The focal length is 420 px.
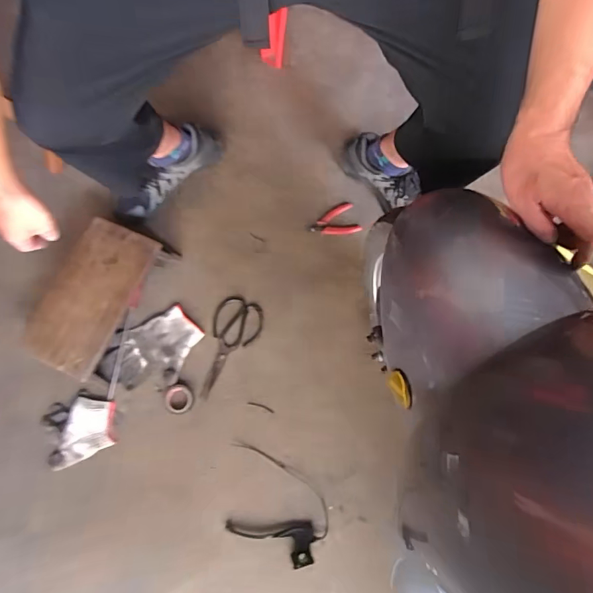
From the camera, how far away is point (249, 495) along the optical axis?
85.5cm

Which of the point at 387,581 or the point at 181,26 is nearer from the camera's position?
the point at 181,26

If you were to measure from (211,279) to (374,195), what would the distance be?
428 mm

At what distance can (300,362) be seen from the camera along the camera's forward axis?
0.904 meters

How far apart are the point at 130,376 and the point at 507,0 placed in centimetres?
86.9

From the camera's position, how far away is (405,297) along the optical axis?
0.519 metres

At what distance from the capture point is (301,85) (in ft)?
3.567

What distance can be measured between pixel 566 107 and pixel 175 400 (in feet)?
2.617

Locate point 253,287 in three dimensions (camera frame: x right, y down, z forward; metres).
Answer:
(-0.097, -0.022, 0.928)

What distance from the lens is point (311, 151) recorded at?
3.346 ft

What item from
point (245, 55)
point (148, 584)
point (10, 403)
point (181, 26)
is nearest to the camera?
point (181, 26)

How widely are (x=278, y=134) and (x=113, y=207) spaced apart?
441 mm

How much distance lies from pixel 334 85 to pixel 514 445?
996mm

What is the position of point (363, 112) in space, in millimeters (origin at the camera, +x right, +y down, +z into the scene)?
(169, -466, 1046)

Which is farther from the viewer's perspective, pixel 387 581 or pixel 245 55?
pixel 245 55

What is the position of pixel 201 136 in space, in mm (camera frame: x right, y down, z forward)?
(-207, -348, 885)

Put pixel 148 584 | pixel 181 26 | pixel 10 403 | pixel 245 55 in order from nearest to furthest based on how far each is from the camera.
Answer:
1. pixel 181 26
2. pixel 148 584
3. pixel 10 403
4. pixel 245 55

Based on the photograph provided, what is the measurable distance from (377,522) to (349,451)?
0.459 feet

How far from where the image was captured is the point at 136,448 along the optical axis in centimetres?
85.5

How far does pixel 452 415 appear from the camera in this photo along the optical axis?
15.98 inches

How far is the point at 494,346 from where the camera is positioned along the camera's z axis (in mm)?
447

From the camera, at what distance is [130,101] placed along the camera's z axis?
1.713ft
